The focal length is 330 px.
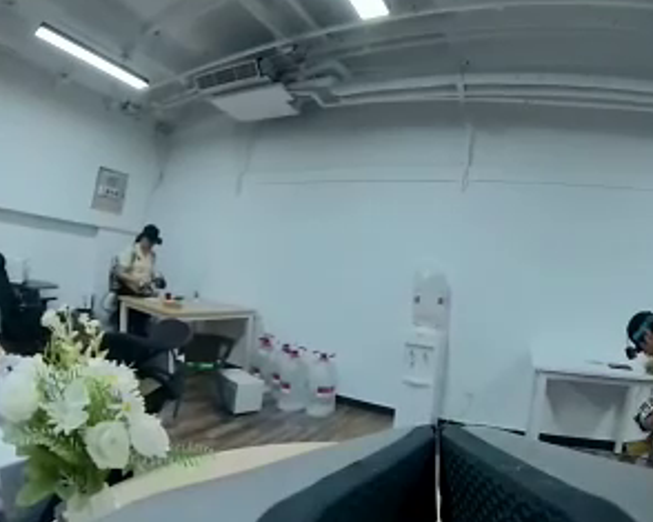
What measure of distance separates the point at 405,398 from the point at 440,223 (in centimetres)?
155.4

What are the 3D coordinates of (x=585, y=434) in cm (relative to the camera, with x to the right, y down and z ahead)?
(201.2, 146.5, 200.0)

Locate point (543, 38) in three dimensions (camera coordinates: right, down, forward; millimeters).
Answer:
(1759, -2025, 2228)

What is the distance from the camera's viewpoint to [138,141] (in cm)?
491.7

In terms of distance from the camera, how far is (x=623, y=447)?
5.816 ft

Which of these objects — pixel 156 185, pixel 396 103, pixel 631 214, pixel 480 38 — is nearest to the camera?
pixel 631 214

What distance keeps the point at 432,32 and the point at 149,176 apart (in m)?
4.49

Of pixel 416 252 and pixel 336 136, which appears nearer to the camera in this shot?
pixel 416 252

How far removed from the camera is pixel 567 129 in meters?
2.36

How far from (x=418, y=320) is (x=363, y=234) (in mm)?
1039

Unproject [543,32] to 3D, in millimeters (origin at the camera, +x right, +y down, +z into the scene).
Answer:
(1690, -2010, 2130)

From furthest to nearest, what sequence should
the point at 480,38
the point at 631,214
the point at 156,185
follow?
the point at 156,185, the point at 480,38, the point at 631,214

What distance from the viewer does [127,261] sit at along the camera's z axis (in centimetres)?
364.9

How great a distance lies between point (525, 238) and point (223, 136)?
400.4 centimetres

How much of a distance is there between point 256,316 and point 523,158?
10.344 ft

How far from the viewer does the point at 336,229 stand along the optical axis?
3.41m

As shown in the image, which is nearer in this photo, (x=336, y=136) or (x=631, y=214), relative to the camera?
(x=631, y=214)

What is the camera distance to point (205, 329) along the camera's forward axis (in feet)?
13.40

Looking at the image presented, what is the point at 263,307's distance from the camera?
12.345 ft

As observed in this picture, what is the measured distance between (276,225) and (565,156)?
118.38 inches

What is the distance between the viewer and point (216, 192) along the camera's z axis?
4.44 m

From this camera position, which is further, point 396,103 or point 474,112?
point 396,103

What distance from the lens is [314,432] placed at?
2555mm
